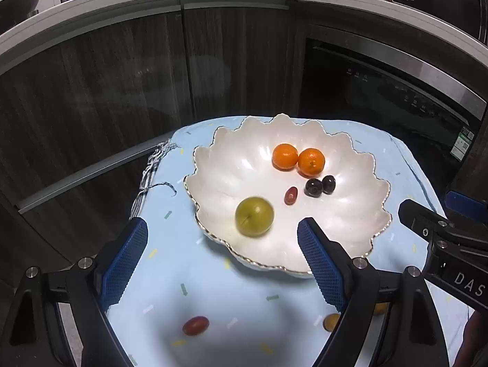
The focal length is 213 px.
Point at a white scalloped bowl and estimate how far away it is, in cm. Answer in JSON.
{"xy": [225, 166], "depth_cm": 33.7}
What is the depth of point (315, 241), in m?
0.087
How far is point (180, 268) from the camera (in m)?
0.237
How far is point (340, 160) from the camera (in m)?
0.324
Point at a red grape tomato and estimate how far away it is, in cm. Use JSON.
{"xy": [290, 196], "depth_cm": 29.4}
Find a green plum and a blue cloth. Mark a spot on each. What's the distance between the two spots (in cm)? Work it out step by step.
Green plum: at (254, 217), depth ~ 23.8 cm
Blue cloth: at (169, 238), depth ~ 26.8 cm
Gap across the image ~ 11.5 cm
Depth gap = 26.8 - 23.8 = 3.0 cm
Total distance = sqrt(gap across the image**2 + depth gap**2) = sqrt(11.5**2 + 3.0**2) = 11.9 cm
